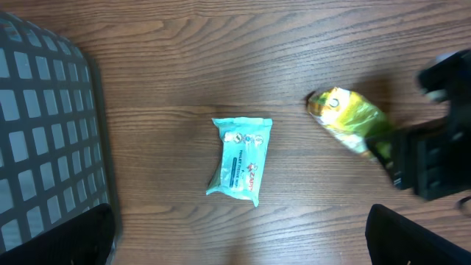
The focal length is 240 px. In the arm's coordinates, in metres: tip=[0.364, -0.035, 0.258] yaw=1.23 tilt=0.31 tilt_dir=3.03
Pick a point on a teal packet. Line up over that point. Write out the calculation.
Teal packet: at (244, 132)
Going straight down, the gripper lands at: (248, 129)
Error right in the picture ≈ -0.005 m
Error up in the picture ≈ -0.003 m
Picture right, in the arm's axes = (cos(yaw), sin(yaw)) = (cos(1.23), sin(1.23)) = (0.334, 0.942)
Picture up, in the arm's axes = (-sin(yaw), cos(yaw)) = (-0.942, 0.334)
Move = error right · picture right + error up · picture up = -0.005 · (0.334, 0.942) + (-0.003) · (-0.942, 0.334) = (0.001, -0.006) m
Target = tip + move = (0.364, -0.035) + (0.001, -0.006) = (0.365, -0.041) m
Distance to move = √(0.001² + (-0.006)²) = 0.006 m
Lined up before the move (within 0.02 m)? 0.006 < 0.02, so yes
